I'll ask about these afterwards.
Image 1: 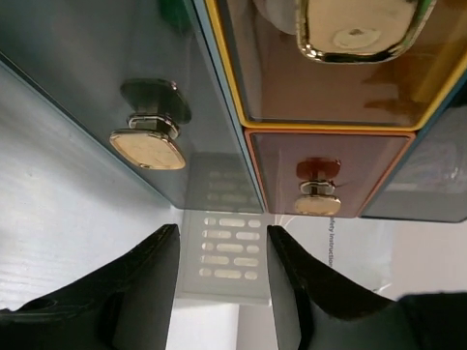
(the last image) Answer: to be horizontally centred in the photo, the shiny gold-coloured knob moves left.
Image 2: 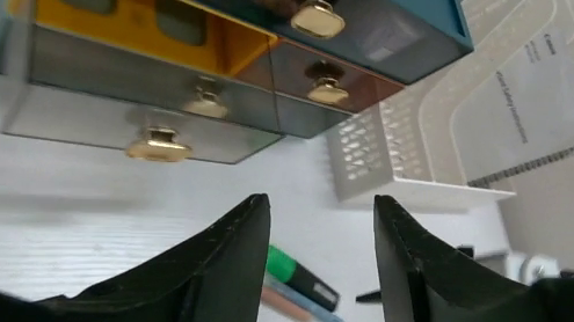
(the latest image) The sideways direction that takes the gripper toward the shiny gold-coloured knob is left.
